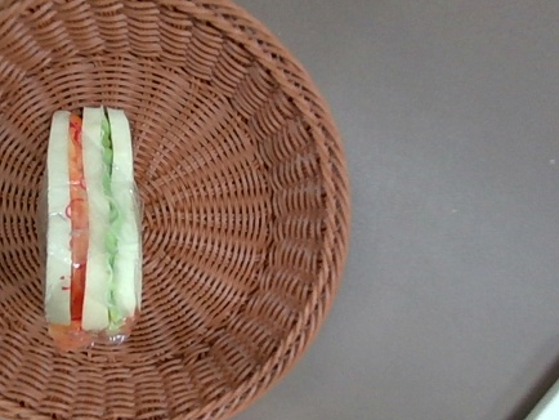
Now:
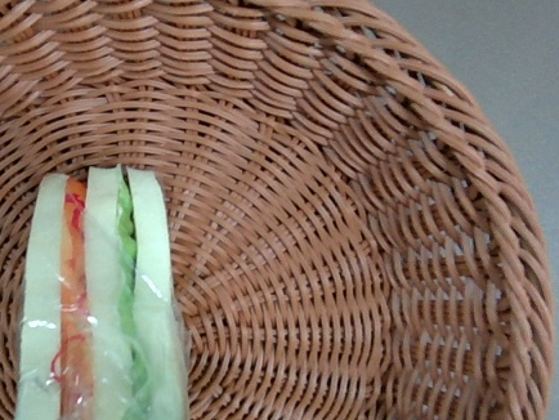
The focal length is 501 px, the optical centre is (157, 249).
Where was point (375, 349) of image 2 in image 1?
[262, 230]
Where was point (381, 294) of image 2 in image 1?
[266, 194]
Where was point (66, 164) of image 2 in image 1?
[68, 105]
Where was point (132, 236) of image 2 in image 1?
[110, 147]
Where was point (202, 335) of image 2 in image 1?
[153, 217]
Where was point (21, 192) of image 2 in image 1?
[38, 123]
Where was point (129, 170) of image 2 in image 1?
[108, 110]
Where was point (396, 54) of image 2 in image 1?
[263, 43]
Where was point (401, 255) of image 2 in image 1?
[276, 169]
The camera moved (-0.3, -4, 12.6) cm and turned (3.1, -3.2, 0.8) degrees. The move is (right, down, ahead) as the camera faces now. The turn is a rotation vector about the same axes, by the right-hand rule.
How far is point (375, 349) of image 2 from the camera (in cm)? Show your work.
Same point in image 1: (262, 230)
Lens distortion: small
Without the rotation = (262, 230) rotated by (-3.1, 3.2, -0.8) degrees = (291, 255)
Disparity in y = 255 - 349 = -94 px
Pixels from centre = 255 - 249 = 6 px
Depth = (focal length * move down - pixels from centre * move ahead) / disparity = (501 * (-4) - 6 * 12.6) / (-94) = (-2004 - 75.6) / (-94) = -2079.6 / (-94) = 22.1 cm
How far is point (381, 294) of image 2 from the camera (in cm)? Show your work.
Same point in image 1: (266, 194)
Lens distortion: small
Without the rotation = (266, 194) rotated by (-3.1, 3.2, -0.8) degrees = (295, 219)
Disparity in x = 295 - 381 = -86 px
Pixels from centre = 295 - 157 = 138 px
Depth = (focal length * move right - pixels from centre * move ahead) / disparity = (501 * (-0.3) - 138 * 12.6) / (-86) = (-150.3 - 1738.8) / (-86) = -1889.1 / (-86) = 22.0 cm
